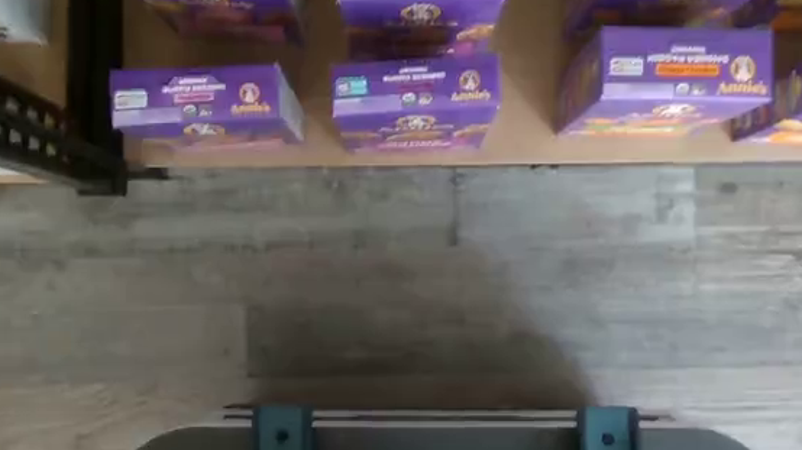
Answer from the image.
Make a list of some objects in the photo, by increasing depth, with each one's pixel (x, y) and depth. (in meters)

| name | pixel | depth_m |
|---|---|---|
| purple snack box | [649, 81] | 0.718 |
| purple snack box | [437, 103] | 0.725 |
| purple snack box | [251, 104] | 0.728 |

